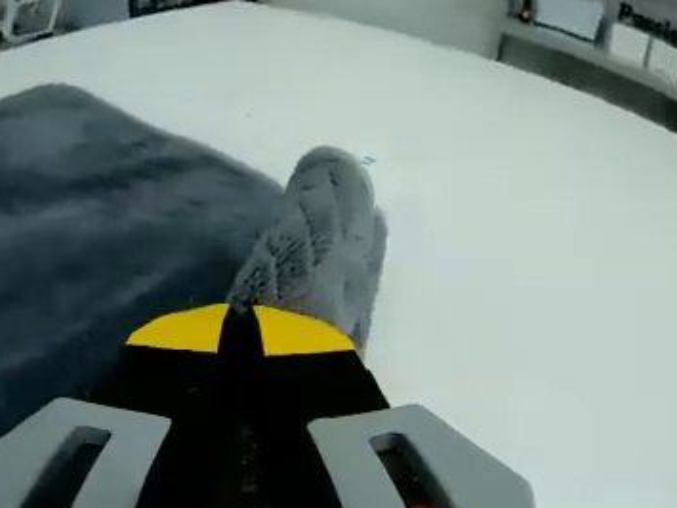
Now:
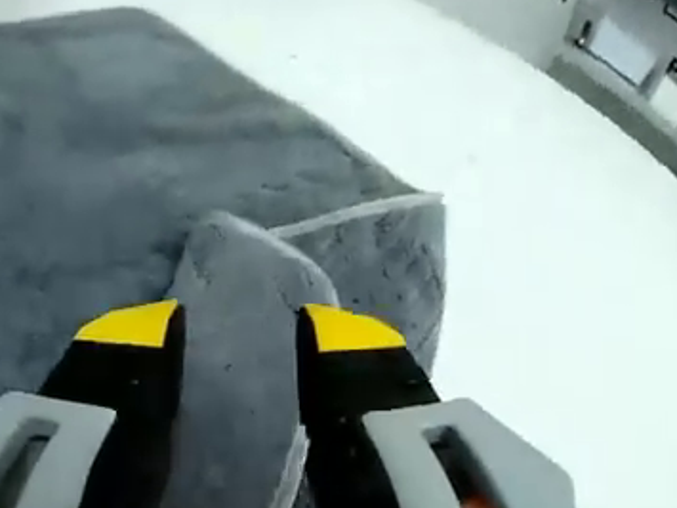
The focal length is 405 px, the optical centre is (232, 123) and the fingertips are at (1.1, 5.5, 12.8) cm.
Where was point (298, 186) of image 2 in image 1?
[189, 210]
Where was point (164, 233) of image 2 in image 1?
[84, 268]
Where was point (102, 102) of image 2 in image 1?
[28, 168]
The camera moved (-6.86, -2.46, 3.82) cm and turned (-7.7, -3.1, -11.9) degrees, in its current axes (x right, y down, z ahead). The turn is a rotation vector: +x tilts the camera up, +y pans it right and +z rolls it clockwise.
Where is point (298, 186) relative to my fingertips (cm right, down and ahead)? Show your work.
In image 1: (189, 210)
Lens distortion: small
Corrected for the turn = (189, 210) rotated by (7.7, 3.1, 11.9) degrees = (200, 146)
Parallax in x = 200 - 298 = -98 px
Pixels from centre = 200 - 232 = -32 px
Depth = (focal length · move right - pixels from centre · move ahead) / parallax = (405 · (-6.86) - (-32) · 3.82) / (-98) = (-2778.3 - (-122.24)) / (-98) = -2656.06 / (-98) = 27.1 cm
Right of the camera = (x - centre x) · depth / focal length = (298 - 232) · 27.1 / 405 = 4.4 cm
Down from the camera = (y - centre y) · depth / focal length = (186 - 123) · 27.1 / 405 = 4.2 cm
From the fingertips = (right, down, depth) - fingertips = (4.4, 4.2, 27.1) - (1.1, 5.5, 12.8) = (3.3, -1.3, 14.3) cm
Is that point where the fingertips would close? no
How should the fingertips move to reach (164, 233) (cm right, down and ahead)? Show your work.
In image 1: (84, 268)
Lens distortion: too large to triangulate
Depth by eye ≈ 22.7 cm
Right of the camera ≈ -3.9 cm
Down from the camera ≈ 6.4 cm
From the fingertips = (right, down, depth) - fingertips = (-3.9, 6.4, 22.7) - (1.1, 5.5, 12.8) = (-5.0, 0.9, 9.9) cm
Is that point where the fingertips would close? no
